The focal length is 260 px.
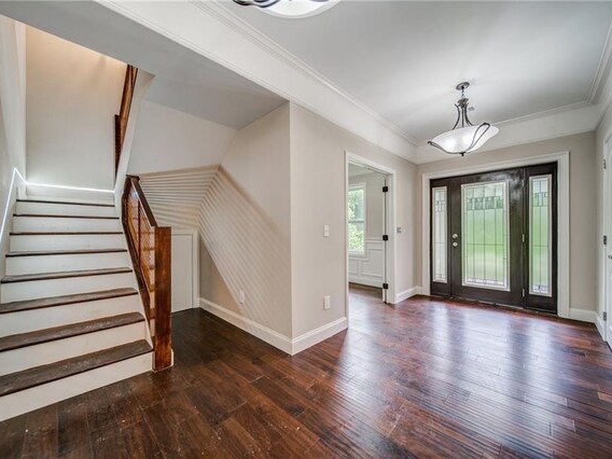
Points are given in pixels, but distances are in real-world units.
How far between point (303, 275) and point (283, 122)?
150 centimetres

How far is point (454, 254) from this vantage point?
4.38m

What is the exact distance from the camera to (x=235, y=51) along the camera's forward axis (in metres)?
2.02

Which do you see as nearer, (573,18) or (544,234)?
(573,18)

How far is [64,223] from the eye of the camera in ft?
9.85

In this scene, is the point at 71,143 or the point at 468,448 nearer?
the point at 468,448

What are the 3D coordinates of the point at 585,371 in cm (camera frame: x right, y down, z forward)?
(229, 116, 216)

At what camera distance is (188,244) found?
154 inches

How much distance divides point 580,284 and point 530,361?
6.03ft

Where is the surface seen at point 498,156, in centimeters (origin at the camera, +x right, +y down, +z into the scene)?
(283, -107, 389)

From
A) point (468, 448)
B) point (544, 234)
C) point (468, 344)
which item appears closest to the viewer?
point (468, 448)

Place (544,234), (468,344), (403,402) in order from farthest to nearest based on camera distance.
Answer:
(544,234) > (468,344) > (403,402)

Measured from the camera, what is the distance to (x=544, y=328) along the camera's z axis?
10.1 ft

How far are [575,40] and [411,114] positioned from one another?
1575 mm

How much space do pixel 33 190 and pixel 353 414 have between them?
15.6 ft

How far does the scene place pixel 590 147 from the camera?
3240 mm

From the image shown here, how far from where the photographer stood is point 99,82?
3766mm

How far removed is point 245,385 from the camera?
6.55 ft

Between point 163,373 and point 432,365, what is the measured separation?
7.40ft

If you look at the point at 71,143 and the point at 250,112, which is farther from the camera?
the point at 71,143

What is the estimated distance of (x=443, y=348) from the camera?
8.50 ft

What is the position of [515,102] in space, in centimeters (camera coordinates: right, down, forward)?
(253, -153, 319)

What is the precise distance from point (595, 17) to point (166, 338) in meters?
4.06
